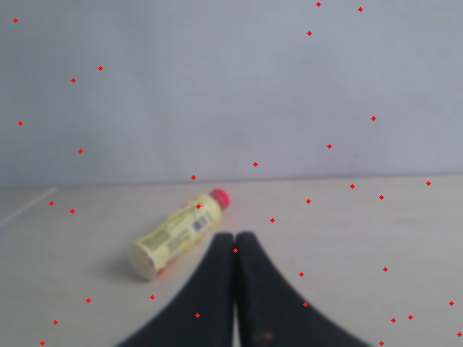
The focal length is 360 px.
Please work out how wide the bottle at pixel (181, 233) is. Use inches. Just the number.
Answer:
2.4
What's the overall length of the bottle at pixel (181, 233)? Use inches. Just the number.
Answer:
7.9
